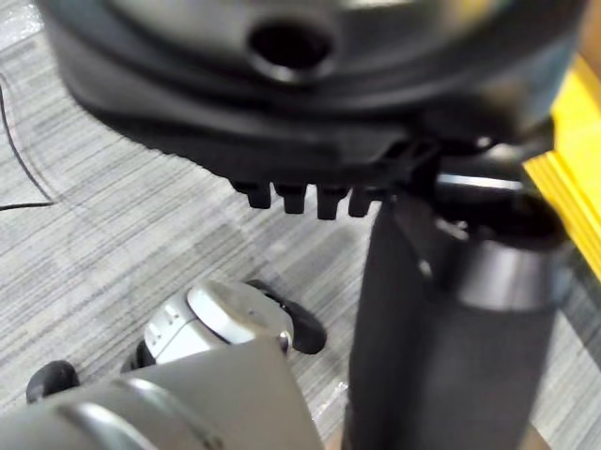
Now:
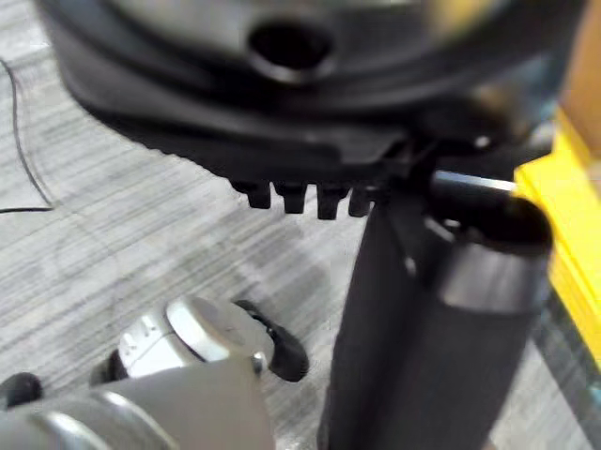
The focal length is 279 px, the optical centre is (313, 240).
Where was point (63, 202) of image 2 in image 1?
[66, 195]
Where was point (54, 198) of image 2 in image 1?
[57, 193]
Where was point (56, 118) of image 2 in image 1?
[46, 110]
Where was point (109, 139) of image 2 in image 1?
[101, 129]
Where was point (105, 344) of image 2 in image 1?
[127, 330]
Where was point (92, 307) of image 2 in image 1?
[109, 296]
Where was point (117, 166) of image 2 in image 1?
[113, 154]
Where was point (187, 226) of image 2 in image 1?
[190, 210]
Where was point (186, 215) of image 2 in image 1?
[188, 198]
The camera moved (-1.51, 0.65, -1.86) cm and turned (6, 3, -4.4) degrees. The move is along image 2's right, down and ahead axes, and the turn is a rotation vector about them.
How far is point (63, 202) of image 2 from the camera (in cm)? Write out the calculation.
Match in image 1: (66, 195)
Lens distortion: small
Without the rotation = (66, 195) rotated by (-6, -3, 4.4) degrees = (46, 203)
Disparity in x = 46 - 63 = -17 px
Pixels from centre = 46 - 313 = -267 px
Depth = (focal length × move right - pixels from centre × move ahead) / disparity = (279 × (-1.51) - (-267) × (-1.86)) / (-17) = (-421.29 - 496.62) / (-17) = -917.91 / (-17) = 54.0 cm
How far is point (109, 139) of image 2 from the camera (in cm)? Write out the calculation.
Match in image 1: (101, 129)
Lens distortion: small
Without the rotation = (101, 129) rotated by (-6, -3, 4.4) degrees = (94, 142)
Disparity in x = 94 - 109 = -15 px
Pixels from centre = 94 - 313 = -219 px
Depth = (focal length × move right - pixels from centre × move ahead) / disparity = (279 × (-1.51) - (-219) × (-1.86)) / (-15) = (-421.29 - 407.34) / (-15) = -828.63 / (-15) = 55.2 cm
